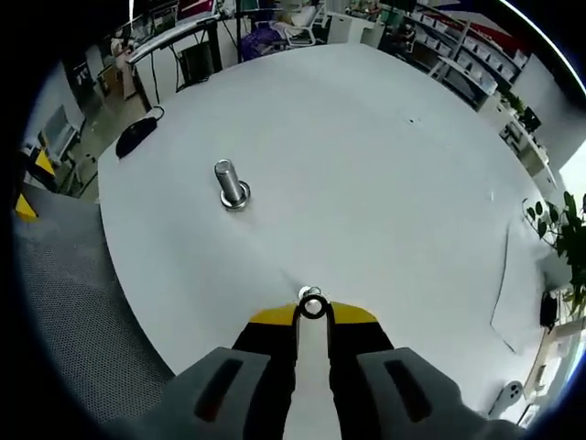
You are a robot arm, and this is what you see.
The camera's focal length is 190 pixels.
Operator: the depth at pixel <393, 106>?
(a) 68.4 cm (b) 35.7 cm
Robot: (b) 35.7 cm
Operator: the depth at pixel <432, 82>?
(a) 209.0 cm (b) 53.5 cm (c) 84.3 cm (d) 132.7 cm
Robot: (b) 53.5 cm
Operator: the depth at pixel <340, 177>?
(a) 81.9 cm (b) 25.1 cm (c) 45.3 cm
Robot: (b) 25.1 cm
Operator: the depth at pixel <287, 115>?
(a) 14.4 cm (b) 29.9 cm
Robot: (b) 29.9 cm
